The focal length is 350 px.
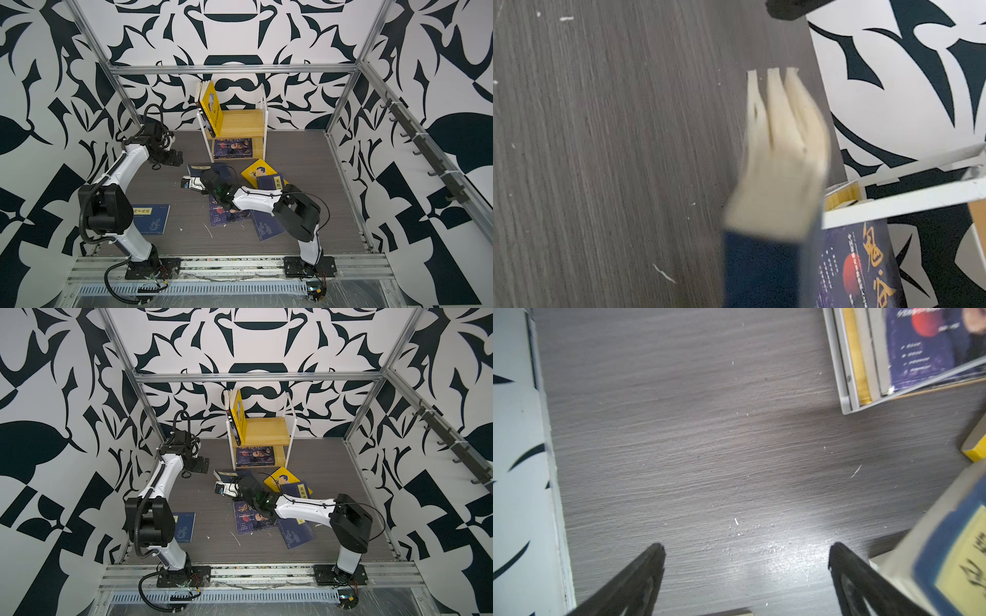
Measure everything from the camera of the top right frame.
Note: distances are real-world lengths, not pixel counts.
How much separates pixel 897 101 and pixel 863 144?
0.08 meters

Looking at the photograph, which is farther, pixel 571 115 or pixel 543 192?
pixel 571 115

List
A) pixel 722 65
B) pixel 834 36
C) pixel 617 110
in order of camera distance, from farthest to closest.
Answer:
pixel 834 36
pixel 722 65
pixel 617 110

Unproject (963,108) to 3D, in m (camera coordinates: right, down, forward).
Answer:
(0.305, -0.058, 0.440)

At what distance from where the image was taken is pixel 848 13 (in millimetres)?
531

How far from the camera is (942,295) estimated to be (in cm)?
48.4

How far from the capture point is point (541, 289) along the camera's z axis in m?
0.22

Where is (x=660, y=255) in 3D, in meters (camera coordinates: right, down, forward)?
(-0.056, 0.068, 0.273)

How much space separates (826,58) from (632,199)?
0.41 metres

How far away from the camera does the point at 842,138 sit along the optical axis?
1.832ft

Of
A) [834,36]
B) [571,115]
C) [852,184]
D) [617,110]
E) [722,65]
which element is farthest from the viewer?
[834,36]

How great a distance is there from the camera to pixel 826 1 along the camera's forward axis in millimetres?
152

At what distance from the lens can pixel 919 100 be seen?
1.561ft

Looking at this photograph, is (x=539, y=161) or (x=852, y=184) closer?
(x=539, y=161)

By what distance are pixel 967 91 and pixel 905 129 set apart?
0.315ft

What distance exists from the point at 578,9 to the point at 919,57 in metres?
0.43

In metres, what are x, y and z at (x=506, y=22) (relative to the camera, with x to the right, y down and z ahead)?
(-0.144, -0.079, 0.233)

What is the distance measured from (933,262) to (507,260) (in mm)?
499

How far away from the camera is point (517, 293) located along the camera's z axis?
0.21 m

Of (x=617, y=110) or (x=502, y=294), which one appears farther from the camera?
(x=617, y=110)

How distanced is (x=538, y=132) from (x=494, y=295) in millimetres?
87

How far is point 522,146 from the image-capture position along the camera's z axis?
0.739 ft

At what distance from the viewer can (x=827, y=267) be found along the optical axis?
309 millimetres
